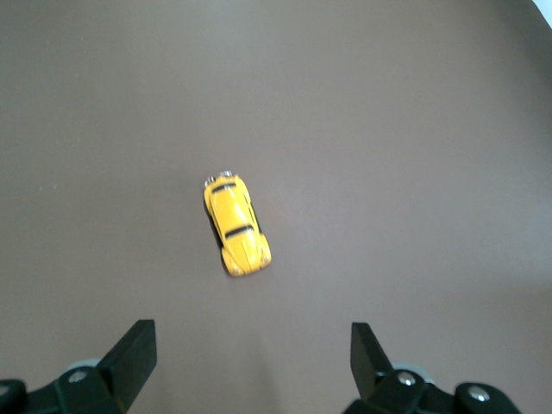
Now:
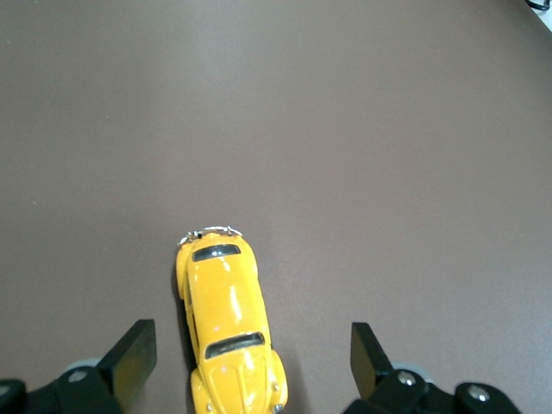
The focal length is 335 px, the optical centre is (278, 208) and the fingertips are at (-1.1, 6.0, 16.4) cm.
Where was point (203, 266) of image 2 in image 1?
[218, 195]
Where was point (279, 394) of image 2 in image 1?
[265, 252]
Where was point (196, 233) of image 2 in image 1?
[212, 178]
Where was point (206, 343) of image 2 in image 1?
[225, 232]
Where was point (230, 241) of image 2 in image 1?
[232, 181]
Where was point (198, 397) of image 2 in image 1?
[226, 257]
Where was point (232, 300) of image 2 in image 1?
[236, 210]
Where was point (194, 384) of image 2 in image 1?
[223, 252]
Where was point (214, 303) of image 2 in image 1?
[227, 212]
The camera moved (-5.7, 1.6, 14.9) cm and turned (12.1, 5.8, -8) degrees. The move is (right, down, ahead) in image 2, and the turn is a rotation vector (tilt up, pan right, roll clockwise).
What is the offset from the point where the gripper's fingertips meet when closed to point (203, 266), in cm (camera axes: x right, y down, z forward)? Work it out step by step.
Match in image 1: (218, 195)
Lens distortion: small
With the camera's turn undone = (218, 195) rotated by (-12.1, -5.8, 8) degrees = (179, 256)
Disparity in x = 179 - 203 = -24 px
Pixels from centre = 179 - 278 = -99 px
Depth = (focal length × move right - pixels from centre × move ahead) / disparity = (335 × (-5.7) - (-99) × 14.9) / (-24) = (-1909.5 - (-1475.1)) / (-24) = -434.4 / (-24) = 18.1 cm
Right of the camera = (x - centre x) × depth / focal length = (203 - 278) × 18.1 / 335 = -4.1 cm
Down from the camera = (y - centre y) × depth / focal length = (266 - 208) × 18.1 / 335 = 3.1 cm
Offset = (right, down, depth) - fingertips = (-4.1, 3.1, 18.1) - (-1.1, 6.0, 16.4) = (-3.0, -2.9, 1.7) cm
Between the fingers? no
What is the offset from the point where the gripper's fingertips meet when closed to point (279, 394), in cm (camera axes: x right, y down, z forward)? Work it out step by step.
Match in image 1: (265, 252)
Lens distortion: small
With the camera's turn undone = (265, 252) rotated by (-12.1, -5.8, 8) degrees = (218, 323)
Disparity in y = 323 - 394 = -71 px
Pixels from centre = 323 - 208 = 115 px
Depth = (focal length × move down - pixels from centre × move ahead) / disparity = (335 × 1.6 - 115 × 14.9) / (-71) = (536 - 1713.5) / (-71) = -1177.5 / (-71) = 16.6 cm
Right of the camera = (x - centre x) × depth / focal length = (279 - 278) × 16.6 / 335 = 0.0 cm
Down from the camera = (y - centre y) × depth / focal length = (394 - 208) × 16.6 / 335 = 9.2 cm
Offset = (right, down, depth) - fingertips = (0.0, 9.2, 16.6) - (-1.1, 6.0, 16.4) = (1.1, 3.2, 0.2) cm
Between the fingers? no
